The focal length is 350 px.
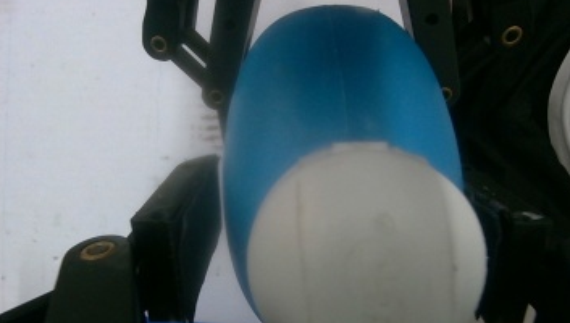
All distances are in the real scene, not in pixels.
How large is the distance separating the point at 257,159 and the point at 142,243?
0.029 meters

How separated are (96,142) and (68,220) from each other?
0.307 ft

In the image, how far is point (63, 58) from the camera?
0.392 meters

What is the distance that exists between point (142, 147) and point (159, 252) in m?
0.342

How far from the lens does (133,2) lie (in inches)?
15.14

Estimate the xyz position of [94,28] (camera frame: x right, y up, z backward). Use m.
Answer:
(-0.211, 0.147, -0.389)

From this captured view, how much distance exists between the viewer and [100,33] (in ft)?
1.274

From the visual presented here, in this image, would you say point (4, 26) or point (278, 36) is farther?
point (4, 26)

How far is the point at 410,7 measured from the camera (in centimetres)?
9.3

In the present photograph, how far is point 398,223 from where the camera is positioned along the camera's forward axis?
0.188 ft

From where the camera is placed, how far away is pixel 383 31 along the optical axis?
0.083 metres

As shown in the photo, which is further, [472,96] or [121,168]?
[472,96]

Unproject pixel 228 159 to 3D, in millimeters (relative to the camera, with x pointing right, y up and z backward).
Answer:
(-13, 1, -78)

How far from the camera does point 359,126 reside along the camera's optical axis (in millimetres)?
67

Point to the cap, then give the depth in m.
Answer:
(364, 247), 0.057 m

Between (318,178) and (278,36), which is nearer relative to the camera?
(318,178)

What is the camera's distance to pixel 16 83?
15.65 inches

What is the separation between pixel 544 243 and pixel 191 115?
353 millimetres
